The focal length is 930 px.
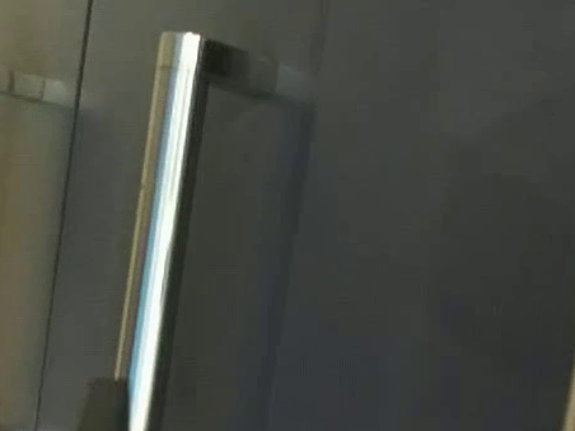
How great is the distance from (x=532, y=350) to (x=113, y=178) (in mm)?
196

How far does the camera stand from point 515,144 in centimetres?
22.3

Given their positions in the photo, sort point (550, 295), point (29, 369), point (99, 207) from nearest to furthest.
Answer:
point (550, 295), point (99, 207), point (29, 369)

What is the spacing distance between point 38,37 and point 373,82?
22.2 centimetres

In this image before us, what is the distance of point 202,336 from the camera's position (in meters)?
0.30

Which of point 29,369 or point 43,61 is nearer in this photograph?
point 29,369

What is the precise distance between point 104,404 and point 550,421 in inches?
4.29

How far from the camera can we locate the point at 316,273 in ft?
0.88

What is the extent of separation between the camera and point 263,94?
0.971ft

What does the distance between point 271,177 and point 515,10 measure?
0.295ft

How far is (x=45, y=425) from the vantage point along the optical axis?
0.38m

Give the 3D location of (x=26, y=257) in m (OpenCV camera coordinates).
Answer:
(-0.117, 0.019, 0.408)

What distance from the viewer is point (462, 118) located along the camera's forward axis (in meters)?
0.24

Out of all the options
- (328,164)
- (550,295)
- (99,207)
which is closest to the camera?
(550,295)

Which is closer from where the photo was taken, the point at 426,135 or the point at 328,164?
the point at 426,135

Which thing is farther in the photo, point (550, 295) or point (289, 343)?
point (289, 343)

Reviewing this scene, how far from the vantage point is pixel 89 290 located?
1.186ft

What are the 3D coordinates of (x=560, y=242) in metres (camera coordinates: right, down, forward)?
(0.059, 0.006, 0.210)

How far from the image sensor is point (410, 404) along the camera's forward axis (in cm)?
23.4

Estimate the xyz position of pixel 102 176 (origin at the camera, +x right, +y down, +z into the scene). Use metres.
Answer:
(-0.073, -0.015, 0.366)

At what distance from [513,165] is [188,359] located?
0.437ft

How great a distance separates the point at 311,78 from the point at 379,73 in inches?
1.07

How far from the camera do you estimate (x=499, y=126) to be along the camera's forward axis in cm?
22.7
